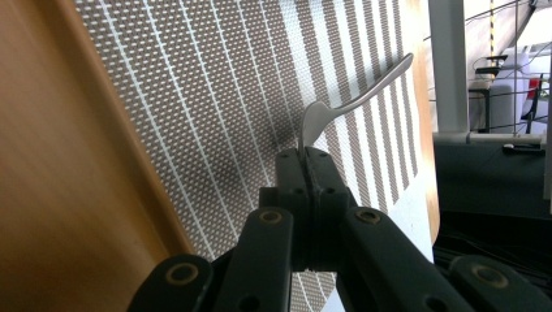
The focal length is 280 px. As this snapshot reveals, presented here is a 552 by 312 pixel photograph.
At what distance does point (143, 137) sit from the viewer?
90mm

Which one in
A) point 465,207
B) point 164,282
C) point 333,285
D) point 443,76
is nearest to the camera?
point 164,282

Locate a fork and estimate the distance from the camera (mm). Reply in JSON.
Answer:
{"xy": [352, 103], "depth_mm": 164}

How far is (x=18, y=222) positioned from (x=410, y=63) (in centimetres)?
24.2

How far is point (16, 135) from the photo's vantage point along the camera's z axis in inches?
2.61

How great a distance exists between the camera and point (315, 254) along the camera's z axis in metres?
0.08

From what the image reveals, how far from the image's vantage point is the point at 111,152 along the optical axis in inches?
3.10

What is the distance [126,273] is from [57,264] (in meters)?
0.02

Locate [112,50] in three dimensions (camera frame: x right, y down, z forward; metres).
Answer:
(-0.047, -0.030, 0.081)

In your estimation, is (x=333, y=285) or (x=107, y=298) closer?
(x=107, y=298)

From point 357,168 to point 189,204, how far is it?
11.9 cm

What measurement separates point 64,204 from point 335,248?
74mm

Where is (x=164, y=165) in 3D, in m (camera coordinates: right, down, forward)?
(-0.037, 0.003, 0.095)

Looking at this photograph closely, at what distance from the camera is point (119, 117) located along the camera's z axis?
0.07 meters

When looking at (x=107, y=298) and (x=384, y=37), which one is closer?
(x=107, y=298)

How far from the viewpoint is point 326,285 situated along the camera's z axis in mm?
174

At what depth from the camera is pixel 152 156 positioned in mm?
93

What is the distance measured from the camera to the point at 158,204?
86 mm
